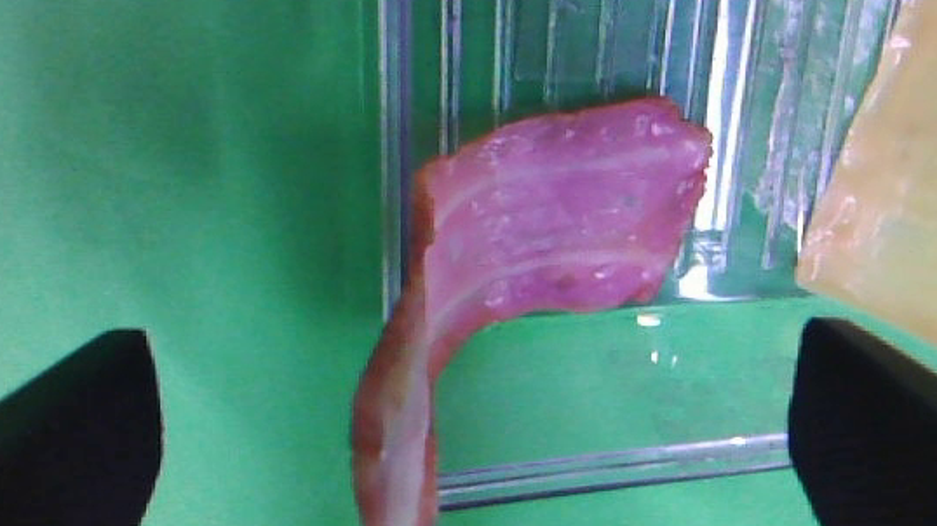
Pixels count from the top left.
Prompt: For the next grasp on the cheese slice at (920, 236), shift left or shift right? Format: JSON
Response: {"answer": "right"}

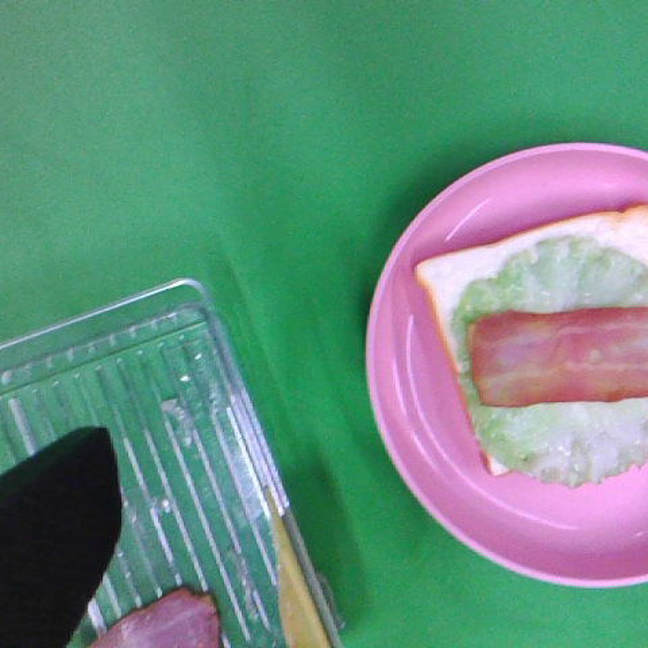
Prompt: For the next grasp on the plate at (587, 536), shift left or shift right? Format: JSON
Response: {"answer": "right"}

